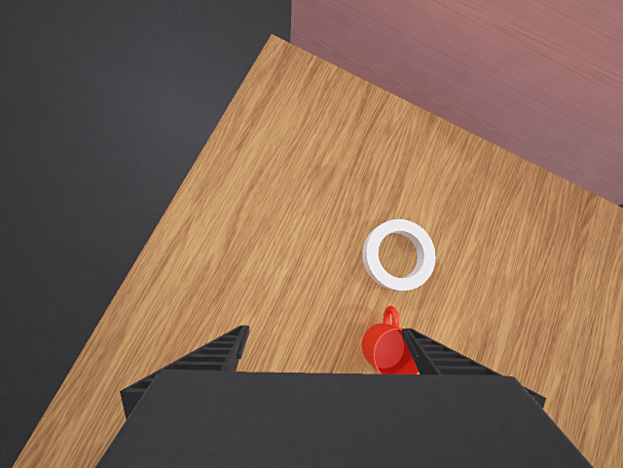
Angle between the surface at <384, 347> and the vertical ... 90°
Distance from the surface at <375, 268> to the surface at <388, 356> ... 5.4 inches
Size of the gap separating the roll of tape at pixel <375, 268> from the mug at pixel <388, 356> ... 1.0 inches
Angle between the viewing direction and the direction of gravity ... 11°
